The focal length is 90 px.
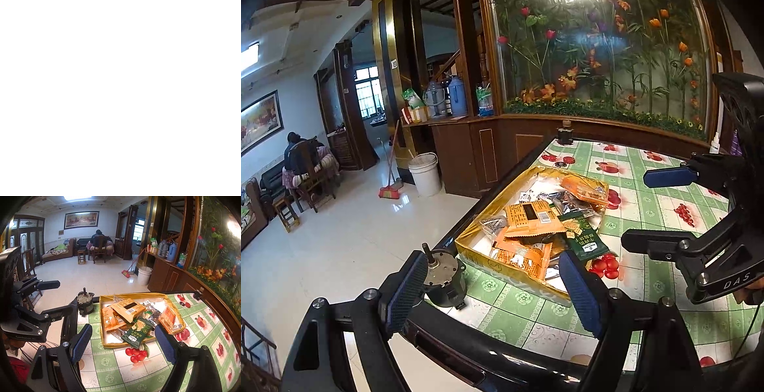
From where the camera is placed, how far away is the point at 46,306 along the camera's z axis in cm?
119.6

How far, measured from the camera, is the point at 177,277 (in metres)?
1.30

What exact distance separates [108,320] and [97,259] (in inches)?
132.39

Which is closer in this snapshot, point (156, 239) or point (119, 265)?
point (156, 239)

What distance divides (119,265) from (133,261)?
0.92 m

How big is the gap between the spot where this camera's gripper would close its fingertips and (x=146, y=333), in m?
0.13

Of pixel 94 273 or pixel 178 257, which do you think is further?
pixel 94 273

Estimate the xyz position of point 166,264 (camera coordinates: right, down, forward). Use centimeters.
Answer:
(72.4, -59.3, 136.1)

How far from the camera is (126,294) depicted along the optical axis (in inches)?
13.92

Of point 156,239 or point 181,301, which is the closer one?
point 181,301

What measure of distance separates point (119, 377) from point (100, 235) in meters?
3.21

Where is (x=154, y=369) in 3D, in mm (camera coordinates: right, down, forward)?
(85, 187, 185)

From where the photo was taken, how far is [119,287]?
1.90 metres

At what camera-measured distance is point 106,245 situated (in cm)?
276.0

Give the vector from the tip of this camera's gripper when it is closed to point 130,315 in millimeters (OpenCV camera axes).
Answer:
(18, 7, 117)

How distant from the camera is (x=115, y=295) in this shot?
343mm

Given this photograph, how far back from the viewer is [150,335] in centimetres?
25.4

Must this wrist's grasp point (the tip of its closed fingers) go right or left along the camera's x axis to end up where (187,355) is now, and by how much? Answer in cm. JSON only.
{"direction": "right", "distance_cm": 5.3}

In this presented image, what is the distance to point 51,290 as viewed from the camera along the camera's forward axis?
1540 mm

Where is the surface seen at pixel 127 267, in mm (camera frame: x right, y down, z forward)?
(153, -1056, 2898)

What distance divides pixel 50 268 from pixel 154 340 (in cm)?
371.3

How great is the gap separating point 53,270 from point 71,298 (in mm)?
1947

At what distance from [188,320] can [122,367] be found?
34.4 centimetres

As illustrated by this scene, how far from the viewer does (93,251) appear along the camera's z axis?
8.882ft

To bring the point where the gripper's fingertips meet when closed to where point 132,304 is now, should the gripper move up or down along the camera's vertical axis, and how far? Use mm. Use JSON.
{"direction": "up", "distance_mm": 23}

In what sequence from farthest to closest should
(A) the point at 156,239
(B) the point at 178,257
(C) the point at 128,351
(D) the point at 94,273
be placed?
1. (D) the point at 94,273
2. (A) the point at 156,239
3. (B) the point at 178,257
4. (C) the point at 128,351

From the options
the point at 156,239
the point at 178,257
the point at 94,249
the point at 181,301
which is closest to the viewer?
the point at 181,301
